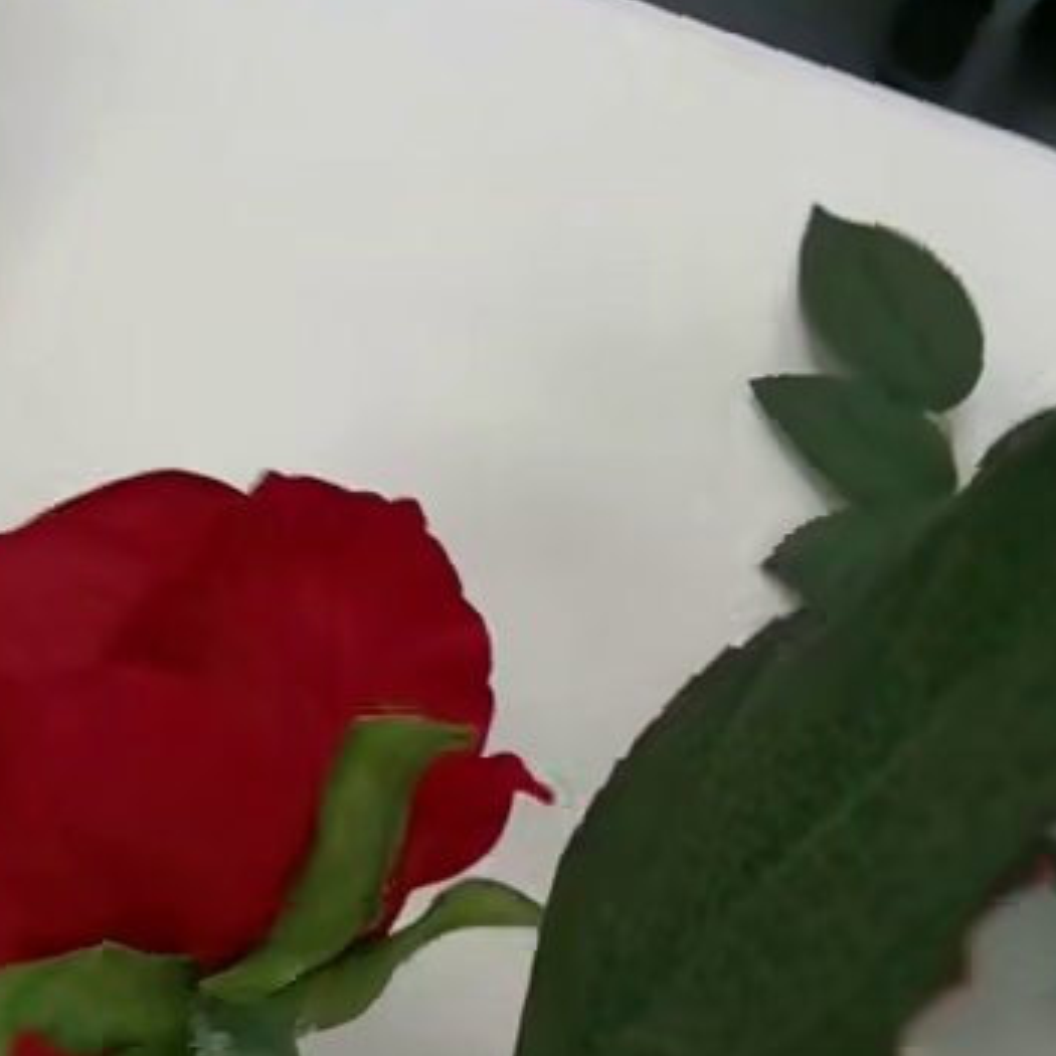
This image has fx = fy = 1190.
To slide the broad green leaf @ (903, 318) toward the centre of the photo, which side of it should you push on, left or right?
right
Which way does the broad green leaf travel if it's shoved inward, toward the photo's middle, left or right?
left
